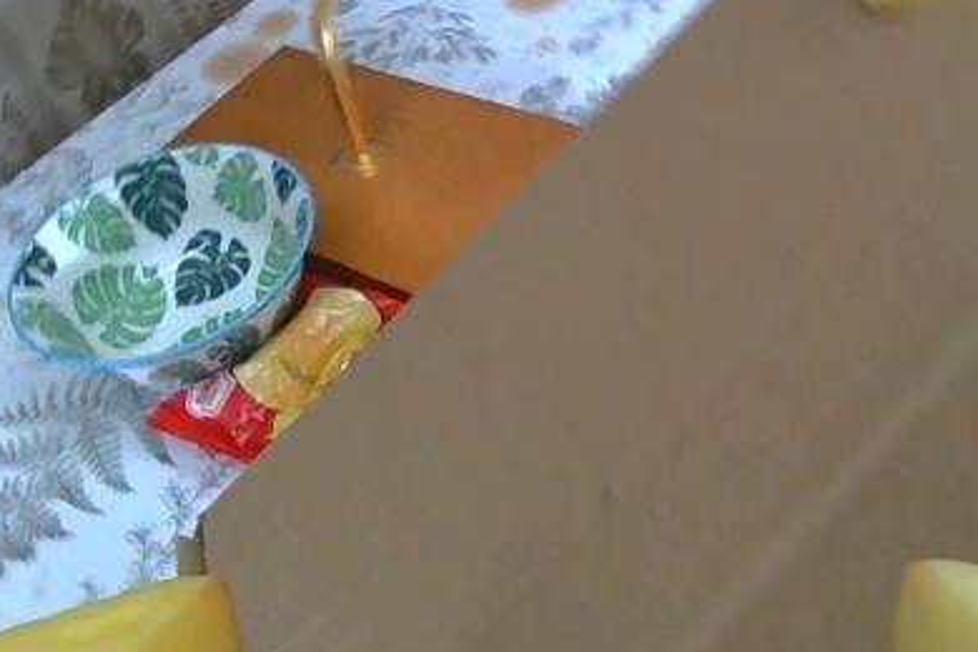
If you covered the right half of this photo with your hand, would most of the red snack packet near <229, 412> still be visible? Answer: yes
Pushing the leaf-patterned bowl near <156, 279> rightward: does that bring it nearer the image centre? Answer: yes
